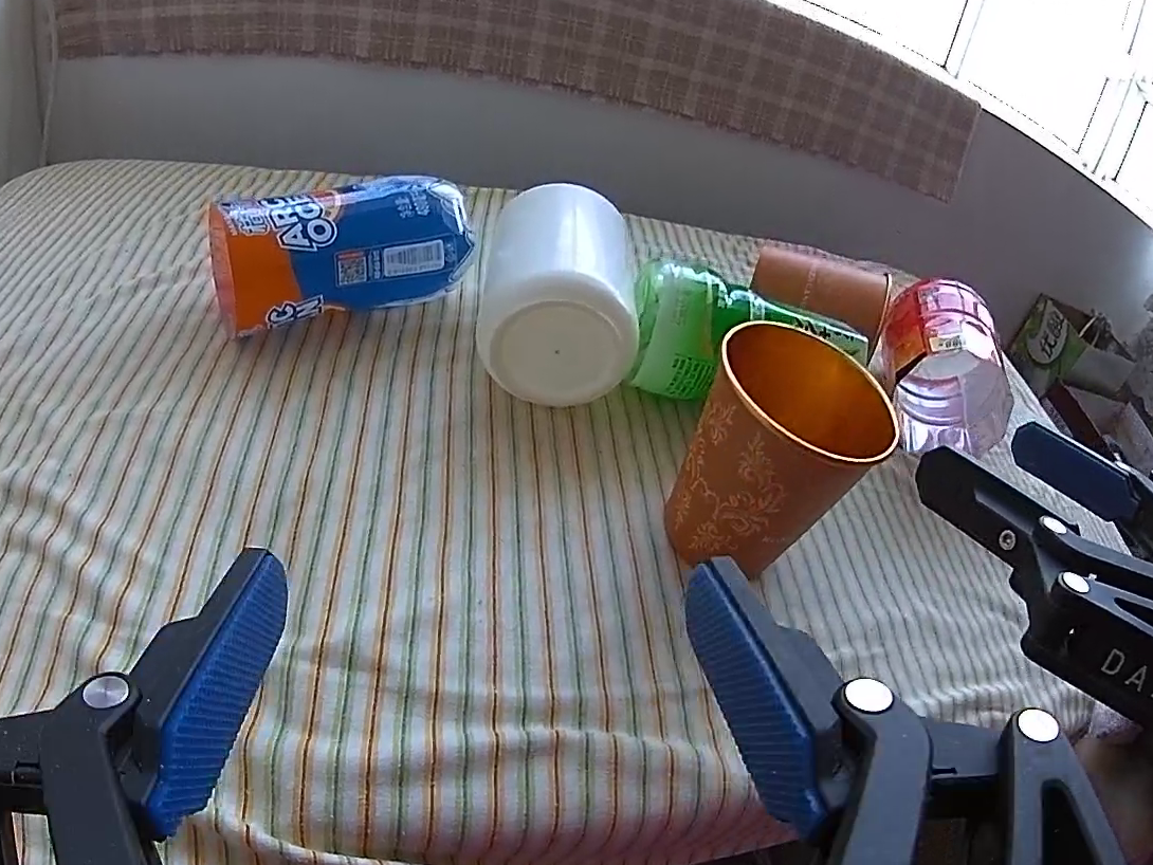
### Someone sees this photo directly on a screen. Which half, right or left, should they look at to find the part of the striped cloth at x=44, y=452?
left

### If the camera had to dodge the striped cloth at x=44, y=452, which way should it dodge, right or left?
right

